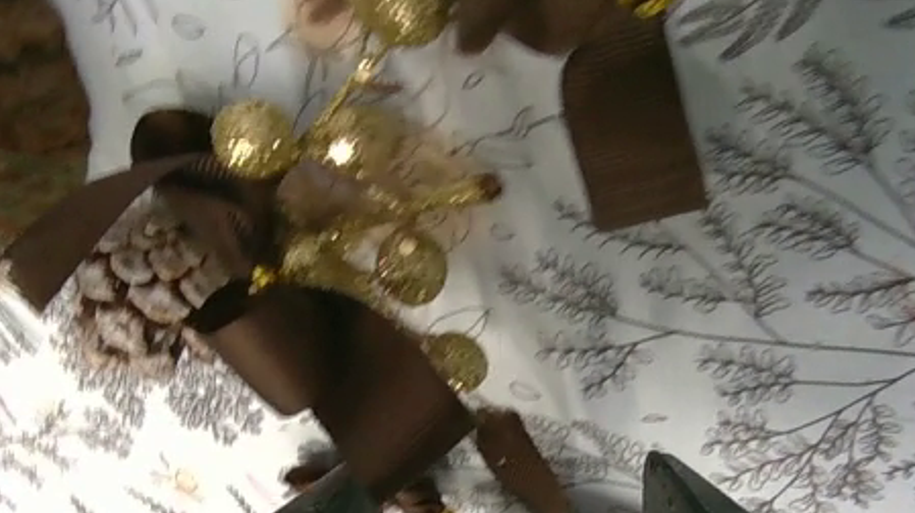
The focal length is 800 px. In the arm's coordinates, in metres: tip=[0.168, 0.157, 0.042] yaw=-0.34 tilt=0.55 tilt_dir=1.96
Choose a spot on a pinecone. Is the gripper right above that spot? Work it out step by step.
Pinecone: at (145, 279)
Where the gripper would land: (566, 399)
Offset right in the picture ≈ -0.077 m
Offset up in the picture ≈ 0.030 m
Picture right, in the arm's axes = (cos(yaw), sin(yaw)) = (cos(-0.34), sin(-0.34)) = (0.943, -0.333)
Picture up, in the arm's axes = (-sin(yaw), cos(yaw)) = (0.333, 0.943)
Move = offset right · picture right + offset up · picture up = -0.077 · (0.943, -0.333) + 0.030 · (0.333, 0.943) = (-0.063, 0.054) m
Goal = tip + move = (0.168, 0.157) + (-0.063, 0.054) = (0.105, 0.211) m
Length of the move = √((-0.063)² + 0.054²) = 0.083 m
Lined up (within 0.02 m)? 0.083 ≥ 0.02, so no
